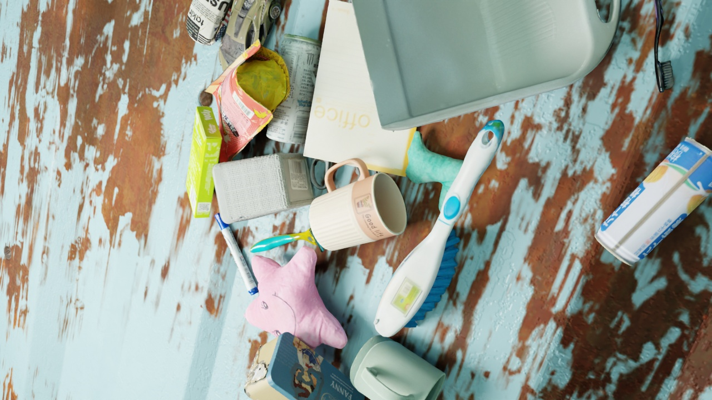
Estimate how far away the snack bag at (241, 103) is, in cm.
73.5
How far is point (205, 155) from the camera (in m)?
0.776
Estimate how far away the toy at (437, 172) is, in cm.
65.1
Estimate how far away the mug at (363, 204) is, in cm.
68.0
